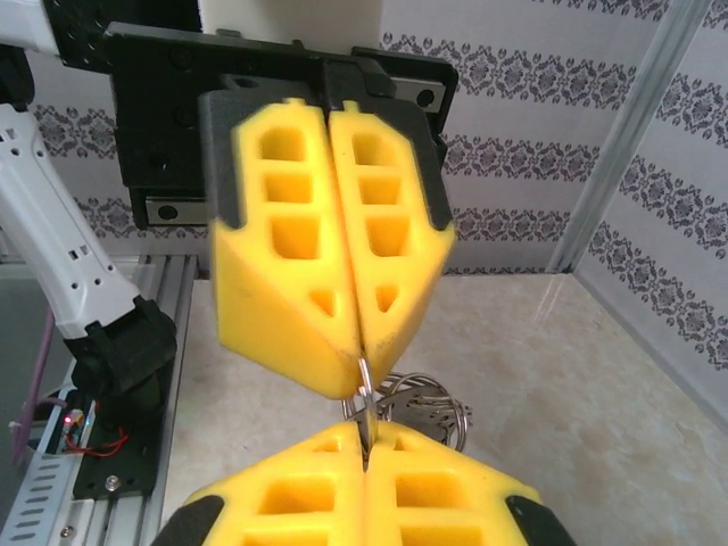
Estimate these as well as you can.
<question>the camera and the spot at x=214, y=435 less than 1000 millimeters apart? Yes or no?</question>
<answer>Yes</answer>
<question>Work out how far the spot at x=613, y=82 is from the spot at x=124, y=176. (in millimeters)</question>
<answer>823 millimeters</answer>
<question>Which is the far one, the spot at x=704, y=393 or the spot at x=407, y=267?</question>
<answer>The spot at x=704, y=393</answer>
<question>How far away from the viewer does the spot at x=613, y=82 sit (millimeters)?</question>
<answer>730 millimeters</answer>
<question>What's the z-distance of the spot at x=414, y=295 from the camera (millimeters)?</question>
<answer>91 millimeters</answer>
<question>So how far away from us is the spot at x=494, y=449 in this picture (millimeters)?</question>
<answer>531 millimeters</answer>
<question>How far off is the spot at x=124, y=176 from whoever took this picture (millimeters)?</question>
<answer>129 millimeters</answer>
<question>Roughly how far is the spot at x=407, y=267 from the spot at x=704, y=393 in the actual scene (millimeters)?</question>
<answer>776 millimeters</answer>
